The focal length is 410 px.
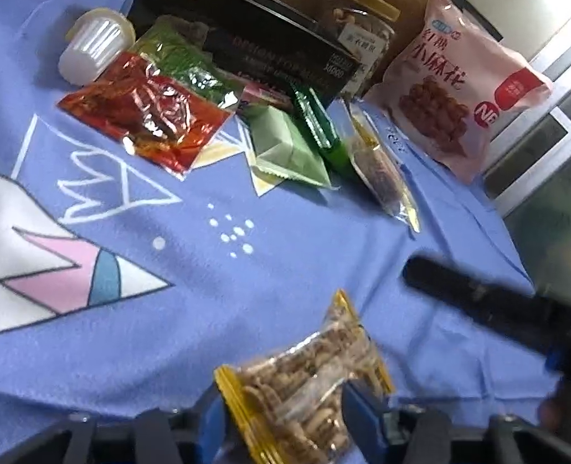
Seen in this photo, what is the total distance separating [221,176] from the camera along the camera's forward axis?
0.250 metres

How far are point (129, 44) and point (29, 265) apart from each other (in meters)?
0.184

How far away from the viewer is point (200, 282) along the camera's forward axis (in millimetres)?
184

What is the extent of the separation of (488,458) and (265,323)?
129 millimetres

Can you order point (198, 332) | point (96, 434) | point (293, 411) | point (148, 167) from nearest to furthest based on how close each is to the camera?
point (96, 434) < point (293, 411) < point (198, 332) < point (148, 167)

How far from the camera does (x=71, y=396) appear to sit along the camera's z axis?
0.377 feet

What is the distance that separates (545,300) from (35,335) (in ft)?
0.658

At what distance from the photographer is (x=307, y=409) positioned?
0.142 meters

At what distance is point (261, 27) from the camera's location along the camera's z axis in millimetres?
297

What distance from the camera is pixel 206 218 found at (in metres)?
0.215

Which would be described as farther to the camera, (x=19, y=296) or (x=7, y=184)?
(x=7, y=184)

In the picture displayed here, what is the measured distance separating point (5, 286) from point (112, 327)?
45 millimetres

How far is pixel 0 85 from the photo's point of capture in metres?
0.182

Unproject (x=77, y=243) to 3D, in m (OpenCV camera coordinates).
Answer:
(-0.087, 0.002, 0.157)

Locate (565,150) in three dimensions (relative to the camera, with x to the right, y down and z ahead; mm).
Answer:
(495, -164, 603)

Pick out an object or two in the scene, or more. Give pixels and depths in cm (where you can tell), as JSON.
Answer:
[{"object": "clear yellow-edged snack packet", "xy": [310, 401]}, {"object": "red packet", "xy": [144, 116], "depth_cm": 22.8}, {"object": "white cup", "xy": [94, 44], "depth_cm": 22.3}, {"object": "black box", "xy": [238, 41], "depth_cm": 30.0}, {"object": "green packet", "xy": [288, 152], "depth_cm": 28.7}]

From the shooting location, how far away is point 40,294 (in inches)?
5.23

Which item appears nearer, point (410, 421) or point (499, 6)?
point (410, 421)
